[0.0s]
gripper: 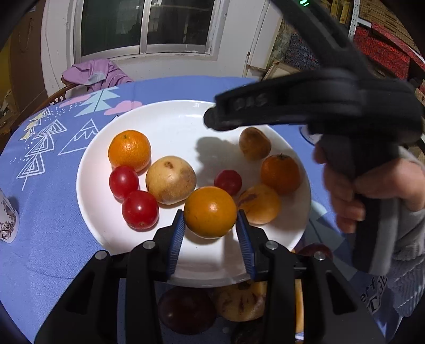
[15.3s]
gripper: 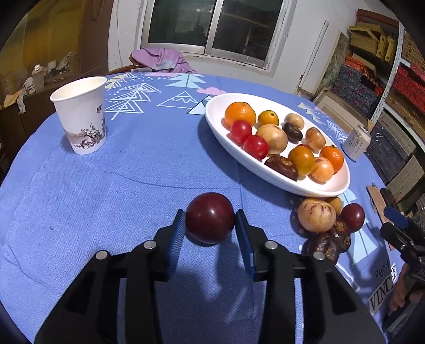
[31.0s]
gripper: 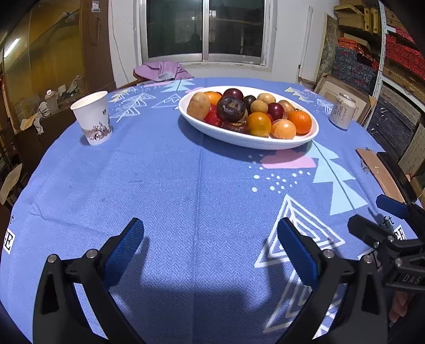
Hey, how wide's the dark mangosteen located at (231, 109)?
about 4.1 centimetres

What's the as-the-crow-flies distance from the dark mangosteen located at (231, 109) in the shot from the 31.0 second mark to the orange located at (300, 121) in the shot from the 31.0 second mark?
about 12.0 centimetres

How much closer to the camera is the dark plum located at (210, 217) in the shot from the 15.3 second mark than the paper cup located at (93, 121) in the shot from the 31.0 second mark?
10.8 centimetres

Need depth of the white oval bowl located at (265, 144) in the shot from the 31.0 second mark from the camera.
about 18.5 centimetres

